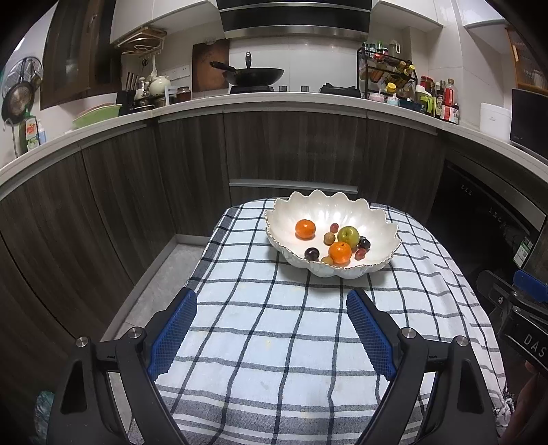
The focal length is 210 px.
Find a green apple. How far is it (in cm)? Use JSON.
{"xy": [348, 234], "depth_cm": 40.7}
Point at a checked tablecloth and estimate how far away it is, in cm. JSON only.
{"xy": [274, 324], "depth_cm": 29.3}
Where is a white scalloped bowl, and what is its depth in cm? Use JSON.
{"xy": [373, 219], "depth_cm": 46.2}
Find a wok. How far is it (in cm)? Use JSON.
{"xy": [253, 75], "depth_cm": 80.3}
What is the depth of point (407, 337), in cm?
6.3
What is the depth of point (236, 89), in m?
0.865
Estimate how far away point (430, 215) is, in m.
0.806
